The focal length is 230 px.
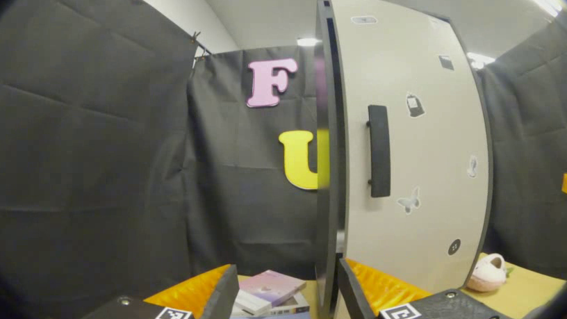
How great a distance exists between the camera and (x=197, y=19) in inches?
85.25

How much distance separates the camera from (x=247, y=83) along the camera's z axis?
121.9 centimetres

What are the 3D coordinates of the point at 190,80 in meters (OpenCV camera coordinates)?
(-0.587, -0.559, 1.226)

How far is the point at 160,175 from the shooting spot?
89.9 centimetres

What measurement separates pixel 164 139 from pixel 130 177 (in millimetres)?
302

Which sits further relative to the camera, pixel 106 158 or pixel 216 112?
pixel 216 112

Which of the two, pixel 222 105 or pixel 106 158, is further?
pixel 222 105

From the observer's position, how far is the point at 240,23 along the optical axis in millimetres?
2887

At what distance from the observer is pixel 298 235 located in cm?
93.7

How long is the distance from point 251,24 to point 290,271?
3.666 meters

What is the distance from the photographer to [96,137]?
60.3cm

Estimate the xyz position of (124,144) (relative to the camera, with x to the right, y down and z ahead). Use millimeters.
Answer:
(-654, -61, 742)

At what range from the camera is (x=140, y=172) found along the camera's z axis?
0.805 meters

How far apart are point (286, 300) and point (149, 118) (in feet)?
3.324

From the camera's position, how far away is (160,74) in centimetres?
98.3

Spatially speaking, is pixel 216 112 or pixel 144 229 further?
pixel 216 112

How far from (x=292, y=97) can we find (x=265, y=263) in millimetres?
965
